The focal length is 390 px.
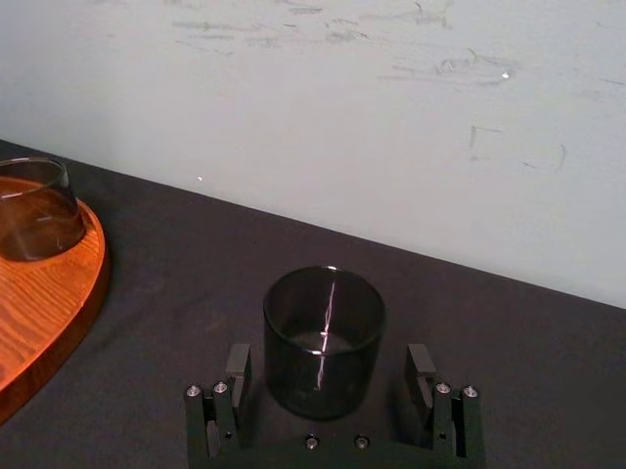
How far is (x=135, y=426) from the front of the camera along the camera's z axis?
0.677 ft

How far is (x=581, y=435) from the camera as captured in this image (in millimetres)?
220

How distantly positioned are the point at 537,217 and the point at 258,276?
0.753ft

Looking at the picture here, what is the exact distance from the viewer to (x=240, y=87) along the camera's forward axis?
0.343 m

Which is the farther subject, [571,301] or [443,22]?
[571,301]

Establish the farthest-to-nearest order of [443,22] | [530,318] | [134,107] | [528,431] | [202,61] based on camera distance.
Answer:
[134,107], [202,61], [530,318], [443,22], [528,431]

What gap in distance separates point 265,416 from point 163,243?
193 mm

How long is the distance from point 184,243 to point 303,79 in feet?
0.580

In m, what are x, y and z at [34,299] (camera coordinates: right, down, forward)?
(-0.200, 0.042, 0.273)

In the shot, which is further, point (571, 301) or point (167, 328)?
point (571, 301)

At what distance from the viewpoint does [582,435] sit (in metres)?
0.220

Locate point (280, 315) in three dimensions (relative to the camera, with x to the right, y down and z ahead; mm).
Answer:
(-21, 45, 230)

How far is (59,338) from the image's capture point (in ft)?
0.758

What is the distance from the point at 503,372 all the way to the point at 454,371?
0.033 m

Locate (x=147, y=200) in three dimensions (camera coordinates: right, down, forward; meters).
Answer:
(-0.178, -0.042, 0.407)

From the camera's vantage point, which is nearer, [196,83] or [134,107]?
[196,83]

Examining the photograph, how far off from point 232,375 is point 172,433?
7.8 cm

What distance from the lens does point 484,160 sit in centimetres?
29.8

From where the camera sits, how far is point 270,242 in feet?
1.171

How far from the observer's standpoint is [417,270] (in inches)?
13.45

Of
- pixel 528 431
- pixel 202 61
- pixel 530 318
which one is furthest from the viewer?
pixel 202 61

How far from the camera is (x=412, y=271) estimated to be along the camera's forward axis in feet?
1.119

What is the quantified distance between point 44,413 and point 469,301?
296mm
